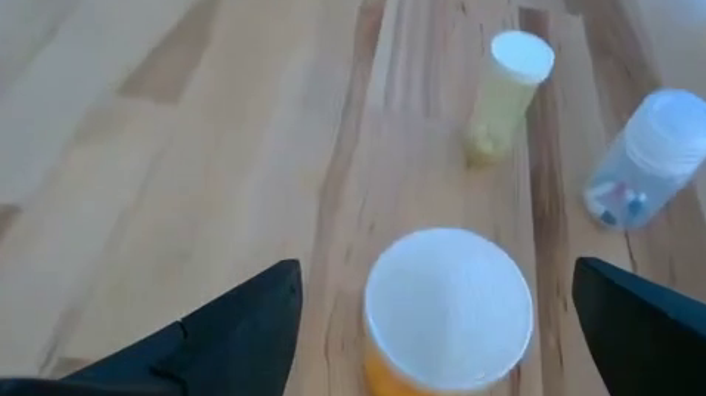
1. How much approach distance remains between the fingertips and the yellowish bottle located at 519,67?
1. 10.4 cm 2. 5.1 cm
1
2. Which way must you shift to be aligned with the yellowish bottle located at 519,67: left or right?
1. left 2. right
2
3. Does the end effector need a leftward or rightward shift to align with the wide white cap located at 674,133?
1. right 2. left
1
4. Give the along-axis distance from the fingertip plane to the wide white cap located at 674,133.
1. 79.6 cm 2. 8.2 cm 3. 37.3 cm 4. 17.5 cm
2
